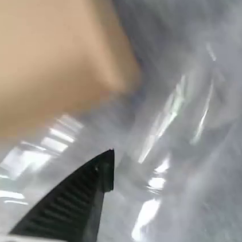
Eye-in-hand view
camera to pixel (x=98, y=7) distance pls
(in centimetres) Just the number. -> 13.8
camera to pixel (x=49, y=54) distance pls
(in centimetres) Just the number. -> 15.7
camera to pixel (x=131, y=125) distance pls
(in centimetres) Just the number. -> 14.9
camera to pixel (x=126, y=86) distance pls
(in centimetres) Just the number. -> 14.4
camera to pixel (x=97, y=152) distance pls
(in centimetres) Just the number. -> 15.8
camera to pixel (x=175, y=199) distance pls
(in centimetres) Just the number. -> 15.5
